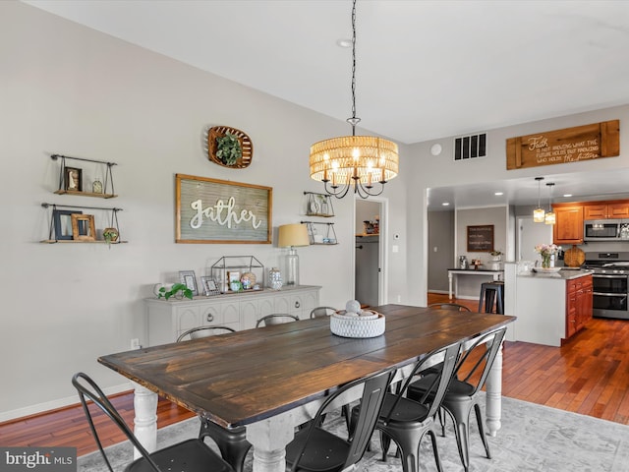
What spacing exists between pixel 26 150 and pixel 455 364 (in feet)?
10.6

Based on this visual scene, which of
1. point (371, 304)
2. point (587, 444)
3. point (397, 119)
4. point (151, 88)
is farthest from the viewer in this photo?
point (371, 304)

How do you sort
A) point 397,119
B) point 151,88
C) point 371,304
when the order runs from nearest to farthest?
point 151,88 → point 397,119 → point 371,304

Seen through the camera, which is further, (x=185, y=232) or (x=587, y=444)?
(x=185, y=232)

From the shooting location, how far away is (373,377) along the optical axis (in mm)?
1492

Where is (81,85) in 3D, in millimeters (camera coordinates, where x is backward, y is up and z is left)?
(-3215, 1205, 1864)

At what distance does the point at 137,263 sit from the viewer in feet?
11.5

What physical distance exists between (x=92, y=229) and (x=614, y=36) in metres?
4.52

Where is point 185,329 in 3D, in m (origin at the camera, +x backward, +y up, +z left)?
(-3.35, -0.78, 1.08)

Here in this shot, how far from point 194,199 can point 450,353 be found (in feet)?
9.29

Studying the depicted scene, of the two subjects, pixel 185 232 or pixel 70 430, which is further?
pixel 185 232

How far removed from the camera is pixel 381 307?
11.5 feet

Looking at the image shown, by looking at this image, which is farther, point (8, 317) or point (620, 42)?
point (620, 42)

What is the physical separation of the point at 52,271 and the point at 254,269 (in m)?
1.90

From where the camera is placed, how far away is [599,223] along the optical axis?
7906mm

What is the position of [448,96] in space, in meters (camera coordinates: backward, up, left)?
(-4.67, 1.61, -1.56)

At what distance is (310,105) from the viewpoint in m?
5.02

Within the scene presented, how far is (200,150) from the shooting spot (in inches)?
157

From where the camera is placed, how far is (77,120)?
319 centimetres

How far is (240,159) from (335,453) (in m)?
3.26

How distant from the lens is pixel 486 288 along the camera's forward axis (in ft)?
18.5

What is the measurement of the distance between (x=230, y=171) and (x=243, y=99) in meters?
0.82

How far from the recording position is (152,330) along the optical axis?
348cm
